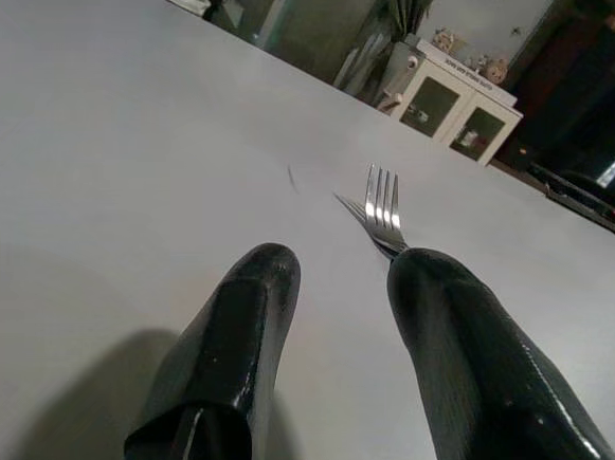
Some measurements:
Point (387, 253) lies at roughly 22.0 cm from the camera.
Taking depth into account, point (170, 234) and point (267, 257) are 5.6 cm apart.
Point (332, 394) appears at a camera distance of 11.7 cm.
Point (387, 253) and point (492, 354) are 15.8 cm apart.
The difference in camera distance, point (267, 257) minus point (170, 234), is -4.3 cm.
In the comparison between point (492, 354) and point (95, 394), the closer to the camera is point (492, 354).
